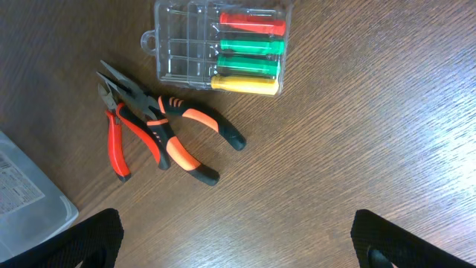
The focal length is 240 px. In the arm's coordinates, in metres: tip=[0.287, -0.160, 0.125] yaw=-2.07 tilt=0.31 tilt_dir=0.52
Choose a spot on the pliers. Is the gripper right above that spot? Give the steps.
Pliers: pixel (156, 107)
Spot straight below the gripper: (275, 133)
Error right in the picture ~ -0.113 m
Error up in the picture ~ 0.021 m
Picture right, in the arm's axes = (cos(yaw), sin(yaw)) = (cos(-2.07), sin(-2.07)) = (-0.479, -0.878)
Picture up, in the arm's axes = (-sin(yaw), cos(yaw)) = (0.878, -0.479)
Move = error right * picture right + error up * picture up = -0.113 * (-0.479, -0.878) + 0.021 * (0.878, -0.479) = (0.073, 0.089) m
New position = tip + move = (0.287, -0.160) + (0.073, 0.089) = (0.360, -0.071) m
Distance to move = sqrt(0.073**2 + 0.089**2) = 0.115 m
Lined up (within 0.02 m)? 0.115 >= 0.02, so no
